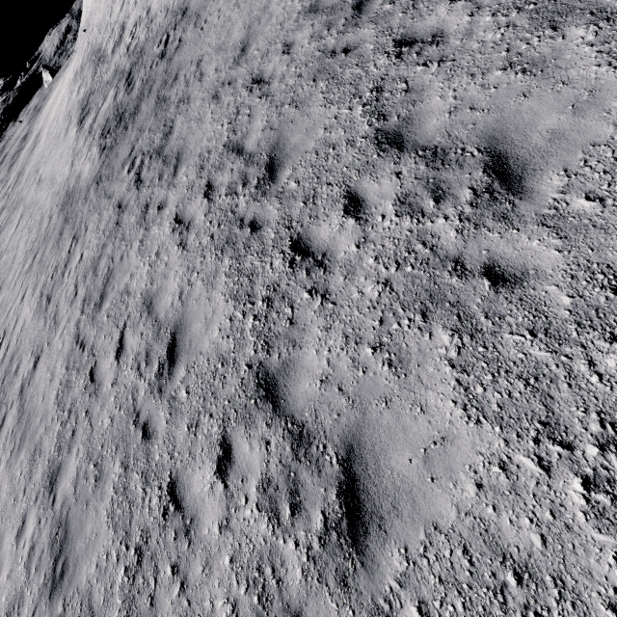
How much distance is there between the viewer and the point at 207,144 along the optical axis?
26.7 ft

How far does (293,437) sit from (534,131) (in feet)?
15.2

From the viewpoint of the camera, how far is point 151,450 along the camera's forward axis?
16.8 ft

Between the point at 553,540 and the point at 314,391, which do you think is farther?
the point at 314,391

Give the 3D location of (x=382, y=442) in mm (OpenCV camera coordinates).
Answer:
(780, 1423, 3264)

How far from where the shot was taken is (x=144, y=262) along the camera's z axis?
7.68 meters

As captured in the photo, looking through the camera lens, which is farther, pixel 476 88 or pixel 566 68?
pixel 476 88

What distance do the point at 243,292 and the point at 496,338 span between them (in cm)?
377

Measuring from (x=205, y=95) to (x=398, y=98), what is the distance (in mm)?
7076

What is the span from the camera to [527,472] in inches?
102

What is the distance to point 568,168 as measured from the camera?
10.7 feet

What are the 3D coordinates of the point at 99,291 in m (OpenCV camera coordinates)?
(-5.76, -0.47, 8.51)

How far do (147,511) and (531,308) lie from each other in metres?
5.78

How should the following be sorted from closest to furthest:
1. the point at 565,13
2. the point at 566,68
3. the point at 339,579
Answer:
the point at 339,579
the point at 566,68
the point at 565,13

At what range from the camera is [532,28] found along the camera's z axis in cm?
411

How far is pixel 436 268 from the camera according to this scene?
363 cm

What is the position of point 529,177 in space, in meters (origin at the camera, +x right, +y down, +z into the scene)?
(2.46, -1.45, 3.44)

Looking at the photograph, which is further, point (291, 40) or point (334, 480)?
point (291, 40)

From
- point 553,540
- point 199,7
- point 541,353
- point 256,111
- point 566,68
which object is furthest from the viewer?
point 199,7

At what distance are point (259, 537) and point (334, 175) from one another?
5.20 m

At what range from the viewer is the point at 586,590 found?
7.22 ft

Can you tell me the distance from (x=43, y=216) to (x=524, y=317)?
21179 millimetres

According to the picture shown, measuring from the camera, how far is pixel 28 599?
5.46 meters
